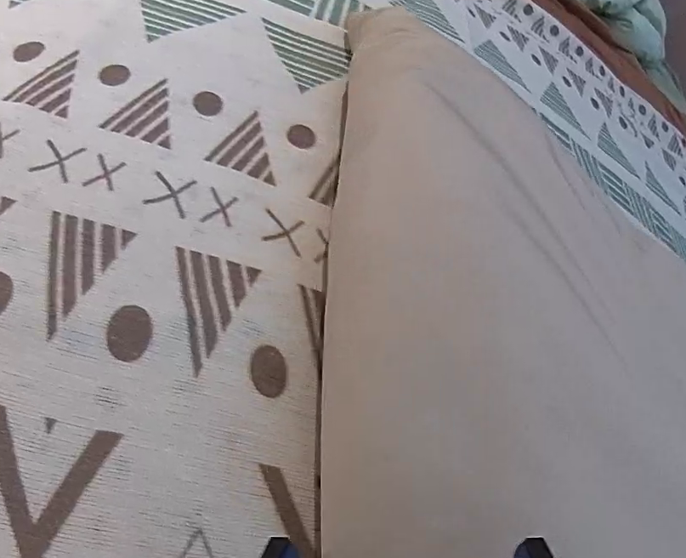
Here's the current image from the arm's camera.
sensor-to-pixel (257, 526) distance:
13.2 centimeters
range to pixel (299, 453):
15.3 centimeters
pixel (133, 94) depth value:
20.2 centimeters
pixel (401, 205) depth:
18.6 centimeters
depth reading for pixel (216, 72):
23.6 centimeters
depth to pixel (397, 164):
20.1 centimeters
